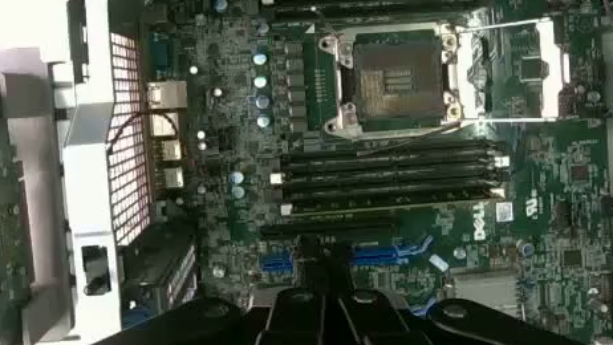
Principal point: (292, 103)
The camera defines the axes x right, y up, z backward. What's the position of the square processor socket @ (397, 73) relative to it in inches? Answer: (2.8, 0.8, -13.8)
